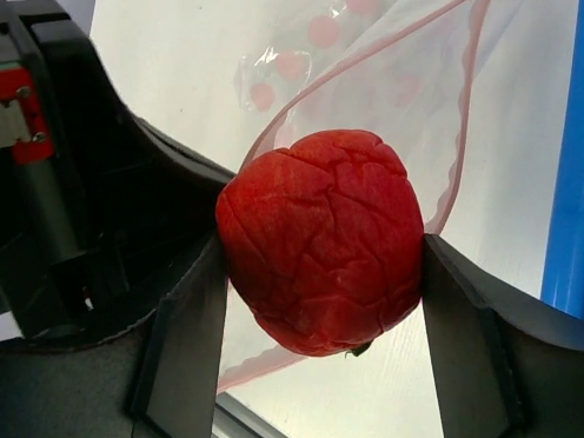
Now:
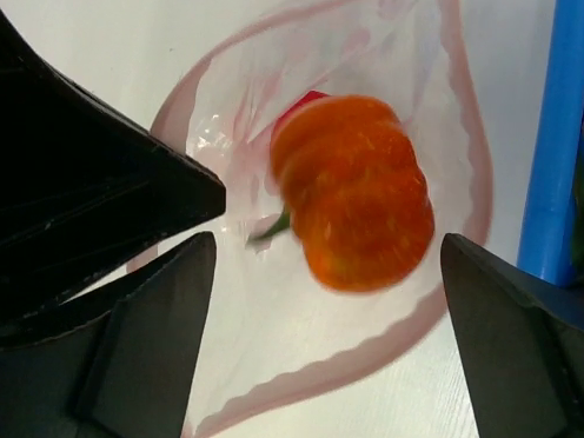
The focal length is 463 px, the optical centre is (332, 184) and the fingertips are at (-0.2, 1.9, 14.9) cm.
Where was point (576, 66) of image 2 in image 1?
out of view
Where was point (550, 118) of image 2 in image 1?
[574, 116]
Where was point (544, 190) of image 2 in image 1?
[572, 188]
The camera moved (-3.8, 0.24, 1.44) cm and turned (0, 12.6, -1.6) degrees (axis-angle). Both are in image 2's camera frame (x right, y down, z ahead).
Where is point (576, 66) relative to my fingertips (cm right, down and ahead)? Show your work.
Match in image 1: out of view, so can't triangulate
Depth ≈ 21.1 cm
Right of the camera ≈ 11.3 cm
Down from the camera ≈ -5.4 cm
Offset = (right, down, depth) − fingertips = (11.3, -5.4, 21.1) − (-0.2, 1.9, 14.9) = (11.5, -7.3, 6.2) cm
Is that point where the fingertips would close? no
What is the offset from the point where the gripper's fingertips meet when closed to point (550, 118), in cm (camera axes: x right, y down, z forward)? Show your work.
Match in image 1: (574, 116)
Lens distortion: small
With the camera's turn undone = (574, 116) rotated by (0, -12.6, 1.6) degrees = (458, 127)
Parallax in x = 458 − 550 = -92 px
Pixels from centre = 458 − 332 = 126 px
Depth = (focal length × move right − pixels from centre × move ahead) / parallax = (463 × (-3.8) − 126 × 1.44) / (-92) = (-1759.4 − 181.44) / (-92) = -1940.84 / (-92) = 21.1 cm
Right of the camera = (x − centre x) × depth / focal length = (550 − 332) × 21.1 / 463 = 9.9 cm
Down from the camera = (y − centre y) × depth / focal length = (118 − 184) × 21.1 / 463 = -3.0 cm
Offset = (right, down, depth) − fingertips = (9.9, -3.0, 21.1) − (-0.2, 1.9, 14.9) = (10.1, -4.9, 6.2) cm
Is that point where the fingertips would close? no
